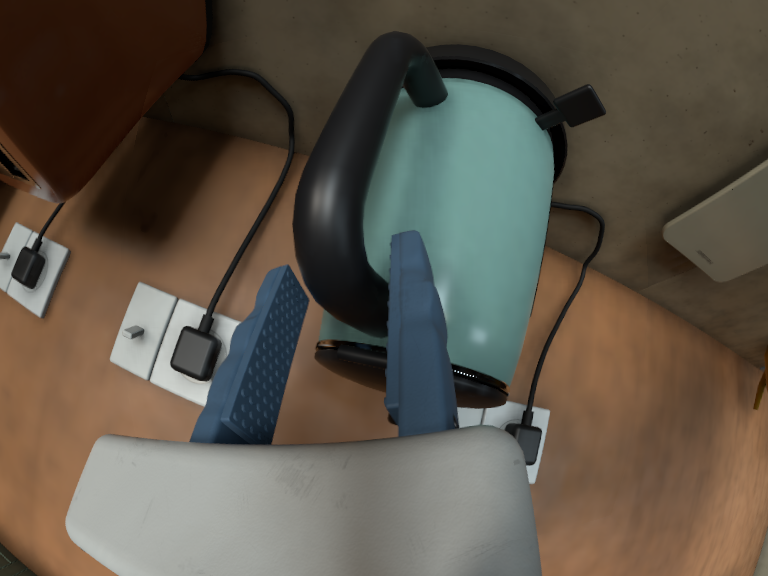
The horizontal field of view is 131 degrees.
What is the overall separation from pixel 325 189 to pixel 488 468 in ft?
0.281

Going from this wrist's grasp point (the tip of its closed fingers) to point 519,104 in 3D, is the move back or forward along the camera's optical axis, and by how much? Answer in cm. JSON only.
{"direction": "forward", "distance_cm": 5.3}

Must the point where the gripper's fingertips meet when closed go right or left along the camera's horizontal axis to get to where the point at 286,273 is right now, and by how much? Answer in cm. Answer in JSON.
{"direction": "left", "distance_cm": 4.6}

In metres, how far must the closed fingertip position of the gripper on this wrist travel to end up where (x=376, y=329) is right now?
0.031

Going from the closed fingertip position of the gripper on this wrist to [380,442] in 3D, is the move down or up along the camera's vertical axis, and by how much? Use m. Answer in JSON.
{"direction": "down", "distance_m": 0.040}

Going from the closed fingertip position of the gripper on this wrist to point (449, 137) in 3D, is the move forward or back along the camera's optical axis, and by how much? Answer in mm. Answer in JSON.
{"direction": "forward", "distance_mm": 38}

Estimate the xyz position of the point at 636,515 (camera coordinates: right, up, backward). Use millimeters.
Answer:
(363, -327, -306)

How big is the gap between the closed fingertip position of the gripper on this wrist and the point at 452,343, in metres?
0.046

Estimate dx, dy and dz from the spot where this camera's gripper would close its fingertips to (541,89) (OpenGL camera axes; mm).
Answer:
(104, 126, -52)

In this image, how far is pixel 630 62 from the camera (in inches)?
5.90

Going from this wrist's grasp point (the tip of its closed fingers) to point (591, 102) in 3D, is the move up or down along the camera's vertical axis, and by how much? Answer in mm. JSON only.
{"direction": "up", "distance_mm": 104}

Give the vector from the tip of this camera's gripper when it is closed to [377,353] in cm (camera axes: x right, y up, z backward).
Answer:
(-0.8, -4.1, -0.5)

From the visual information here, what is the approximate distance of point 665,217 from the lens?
26.3 cm

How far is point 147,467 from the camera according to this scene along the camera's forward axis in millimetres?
61

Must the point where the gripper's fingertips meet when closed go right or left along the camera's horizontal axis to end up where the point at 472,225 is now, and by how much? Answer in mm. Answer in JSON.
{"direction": "right", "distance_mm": 38}

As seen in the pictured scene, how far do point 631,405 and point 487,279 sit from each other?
1.275 ft

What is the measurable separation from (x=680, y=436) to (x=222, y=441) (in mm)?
636

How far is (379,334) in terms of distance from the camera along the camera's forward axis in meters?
0.144

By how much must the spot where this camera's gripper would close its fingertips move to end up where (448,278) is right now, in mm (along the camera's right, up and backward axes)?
(24, -8, -15)

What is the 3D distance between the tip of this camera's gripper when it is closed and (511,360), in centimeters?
8.3
